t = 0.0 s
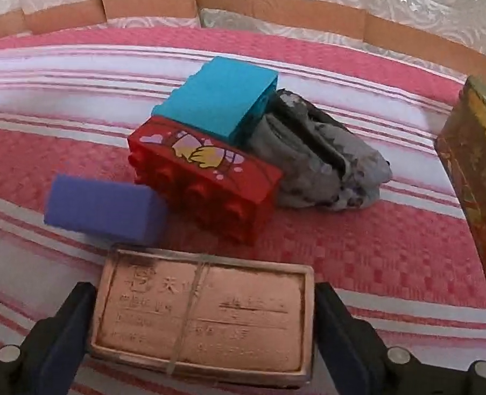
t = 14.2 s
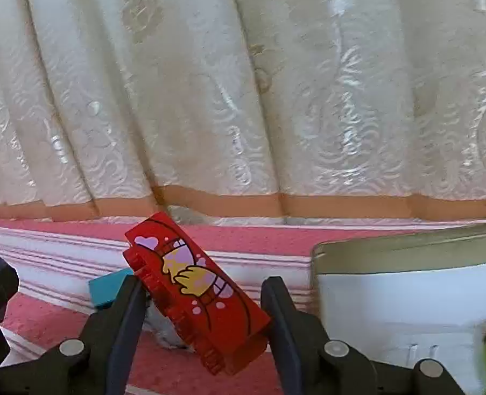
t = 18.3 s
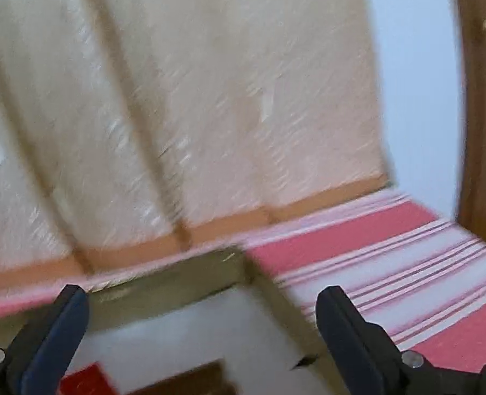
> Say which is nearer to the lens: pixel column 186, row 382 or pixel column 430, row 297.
pixel column 186, row 382
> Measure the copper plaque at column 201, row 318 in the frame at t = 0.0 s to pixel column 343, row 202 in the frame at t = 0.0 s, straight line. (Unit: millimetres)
81
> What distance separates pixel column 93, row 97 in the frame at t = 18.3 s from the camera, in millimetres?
247
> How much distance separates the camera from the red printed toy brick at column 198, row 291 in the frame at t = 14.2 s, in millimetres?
103
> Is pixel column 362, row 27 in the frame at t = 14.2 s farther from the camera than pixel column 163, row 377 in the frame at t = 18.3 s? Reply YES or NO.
YES.
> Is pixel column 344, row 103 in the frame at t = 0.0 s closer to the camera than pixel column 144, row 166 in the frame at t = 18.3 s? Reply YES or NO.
YES.
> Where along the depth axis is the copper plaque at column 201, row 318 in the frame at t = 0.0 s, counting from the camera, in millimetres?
101
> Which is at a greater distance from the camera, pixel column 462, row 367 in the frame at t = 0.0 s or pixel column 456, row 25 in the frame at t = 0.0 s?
pixel column 456, row 25 in the frame at t = 0.0 s
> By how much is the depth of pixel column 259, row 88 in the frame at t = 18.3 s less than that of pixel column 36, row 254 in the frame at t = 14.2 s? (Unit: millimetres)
72
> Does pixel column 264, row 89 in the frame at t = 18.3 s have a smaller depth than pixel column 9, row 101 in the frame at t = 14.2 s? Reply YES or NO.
YES.
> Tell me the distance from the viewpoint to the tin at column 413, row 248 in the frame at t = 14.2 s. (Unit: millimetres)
257
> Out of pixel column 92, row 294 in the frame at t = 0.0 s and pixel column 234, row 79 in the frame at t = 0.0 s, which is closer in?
pixel column 92, row 294 in the frame at t = 0.0 s
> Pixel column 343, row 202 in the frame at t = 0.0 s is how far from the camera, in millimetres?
144
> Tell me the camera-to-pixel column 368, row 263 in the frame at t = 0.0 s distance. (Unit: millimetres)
139
